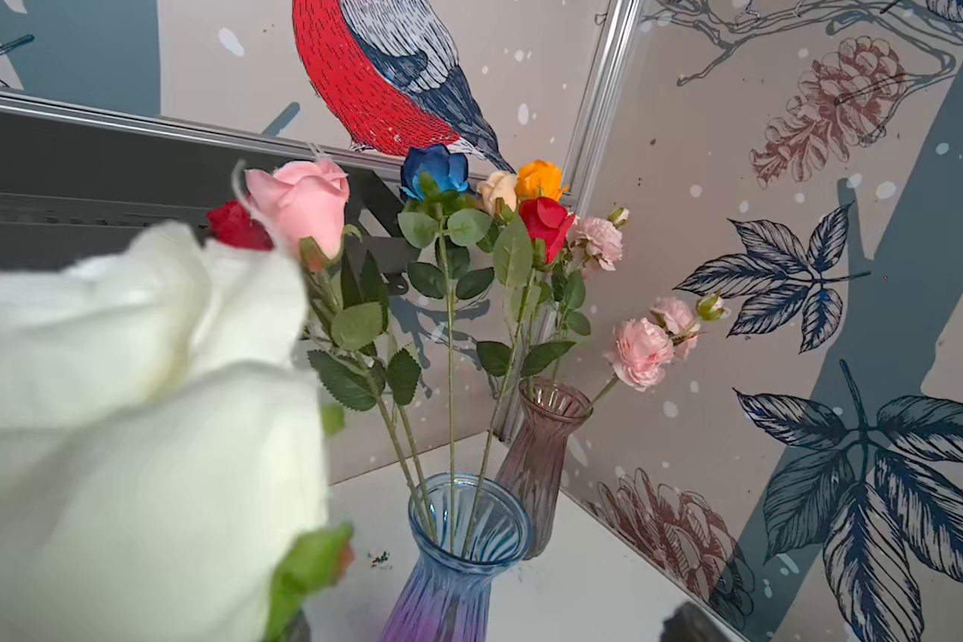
Picture this frame reflected across its horizontal center line. On which side of the red rose @ <547, 219>, left or right, does the close pink rose @ <302, 196> land? Left
If a robot asked for the rightmost of the close pink rose @ <302, 196> and the red rose @ <547, 219> picked the close pink rose @ <302, 196>, did it make a mistake? Yes
